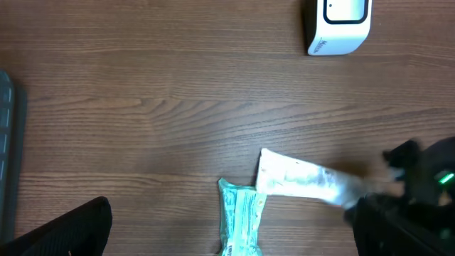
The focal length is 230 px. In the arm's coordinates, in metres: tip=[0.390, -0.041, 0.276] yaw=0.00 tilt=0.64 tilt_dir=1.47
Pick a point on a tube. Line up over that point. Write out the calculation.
Tube: pixel (298, 178)
Going straight down, the gripper lands at: (214, 180)
Error right in the image ~ 0.136 m
Error up in the image ~ 0.005 m
Image right, in the arm's axes = (cos(yaw), sin(yaw)) = (cos(0.00), sin(0.00)) = (1.000, 0.000)
Image up, in the arm's axes = (-sin(yaw), cos(yaw)) = (0.000, 1.000)
Move = error right * image right + error up * image up = 0.136 * (1.000, 0.000) + 0.005 * (0.000, 1.000) = (0.136, 0.005) m
Goal = tip + move = (0.390, -0.041) + (0.136, 0.005) = (0.526, -0.036) m
Distance to move = sqrt(0.136**2 + 0.005**2) = 0.136 m
Lined up to begin with (within 0.02 m)? 0.136 >= 0.02, so no
